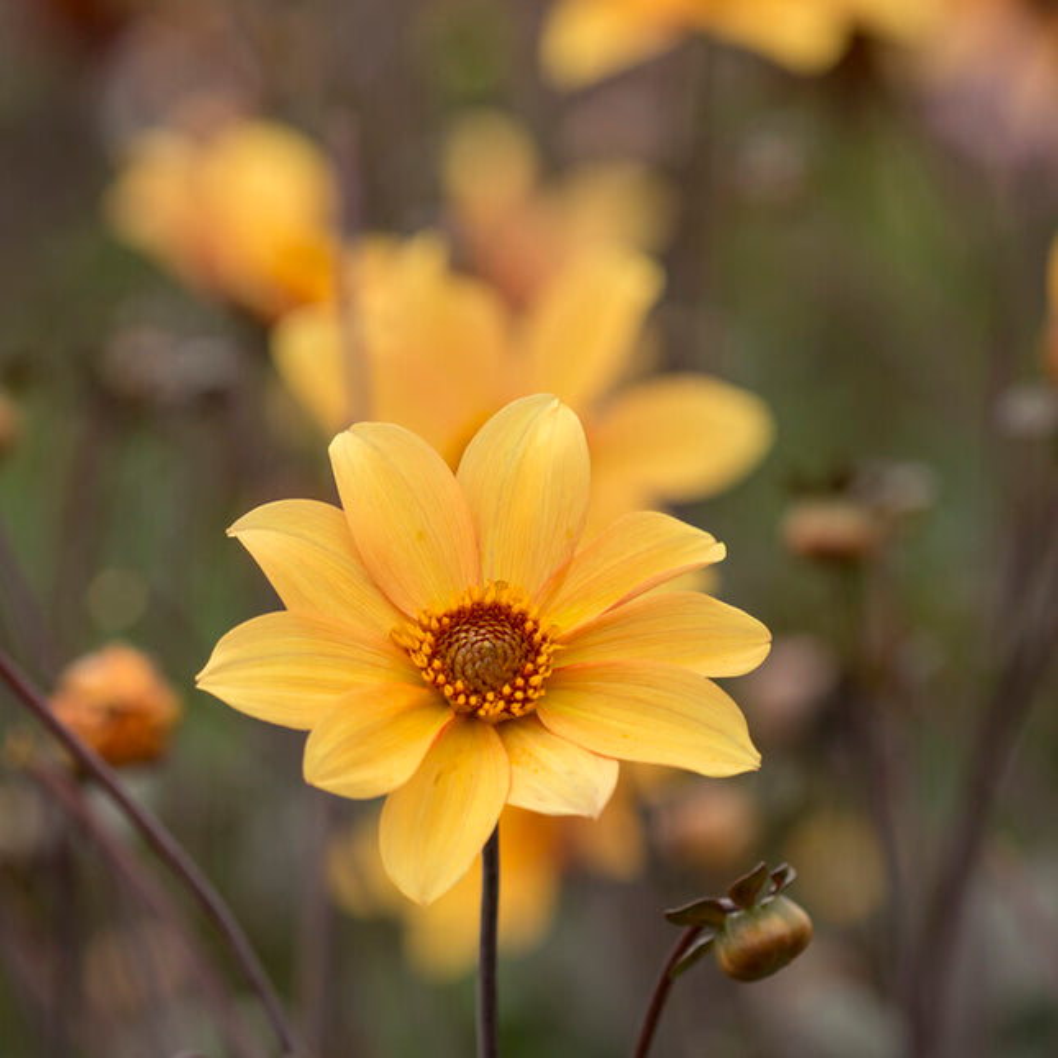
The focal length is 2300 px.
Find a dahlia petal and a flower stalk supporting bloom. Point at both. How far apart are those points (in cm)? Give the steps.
Dahlia petal: at (650, 717), depth ~ 29.4 cm
Flower stalk supporting bloom: at (489, 948), depth ~ 28.5 cm
Offset across the image ~ 3.5 cm
Depth offset = 29.4 - 28.5 = 0.9 cm
Total distance = sqrt(offset across the image**2 + depth offset**2) = sqrt(3.5**2 + 0.9**2) = 3.6 cm
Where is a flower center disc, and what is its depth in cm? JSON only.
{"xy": [483, 653], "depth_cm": 30.5}
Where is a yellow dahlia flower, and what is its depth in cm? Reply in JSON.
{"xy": [484, 637], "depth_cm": 30.9}
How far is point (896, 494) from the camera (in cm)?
40.1
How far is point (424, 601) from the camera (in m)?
0.31
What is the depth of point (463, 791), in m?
0.29
